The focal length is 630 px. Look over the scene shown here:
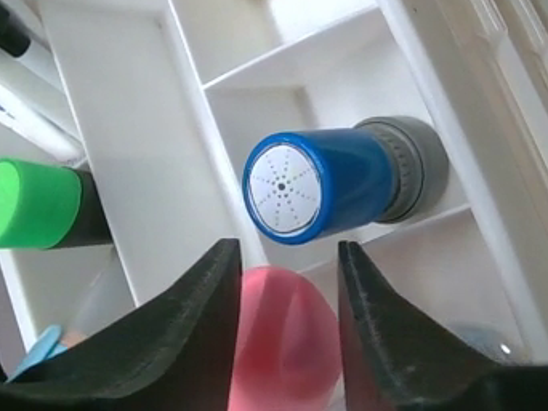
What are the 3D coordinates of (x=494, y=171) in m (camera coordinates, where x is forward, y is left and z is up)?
(0.169, -0.061, 0.009)

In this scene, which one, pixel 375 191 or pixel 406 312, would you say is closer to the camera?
pixel 406 312

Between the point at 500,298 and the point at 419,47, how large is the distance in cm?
7.6

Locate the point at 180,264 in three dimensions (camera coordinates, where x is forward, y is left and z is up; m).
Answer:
(0.225, 0.033, -0.021)

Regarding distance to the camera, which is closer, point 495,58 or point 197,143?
point 495,58

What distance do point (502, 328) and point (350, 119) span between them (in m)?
0.082

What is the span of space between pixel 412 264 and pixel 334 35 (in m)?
0.075

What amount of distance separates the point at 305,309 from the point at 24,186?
0.084 metres

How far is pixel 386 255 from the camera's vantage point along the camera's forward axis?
201 mm

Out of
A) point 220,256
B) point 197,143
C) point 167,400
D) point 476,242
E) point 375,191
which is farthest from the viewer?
point 197,143

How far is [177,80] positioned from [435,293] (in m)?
0.134

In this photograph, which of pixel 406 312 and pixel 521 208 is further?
pixel 521 208

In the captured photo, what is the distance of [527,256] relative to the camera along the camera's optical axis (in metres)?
0.166

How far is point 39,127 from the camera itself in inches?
9.65

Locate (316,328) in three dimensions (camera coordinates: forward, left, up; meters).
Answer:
(0.162, -0.011, -0.031)

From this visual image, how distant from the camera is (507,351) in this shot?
17.6 centimetres

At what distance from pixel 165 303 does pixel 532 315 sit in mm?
102

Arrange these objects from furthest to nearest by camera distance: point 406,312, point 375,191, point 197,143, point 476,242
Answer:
1. point 197,143
2. point 476,242
3. point 375,191
4. point 406,312

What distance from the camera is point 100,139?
22.0cm

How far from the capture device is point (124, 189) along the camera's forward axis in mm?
220

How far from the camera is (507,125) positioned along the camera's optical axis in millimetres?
202

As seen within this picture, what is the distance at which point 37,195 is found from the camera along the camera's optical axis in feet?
0.596

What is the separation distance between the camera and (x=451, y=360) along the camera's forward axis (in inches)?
3.06
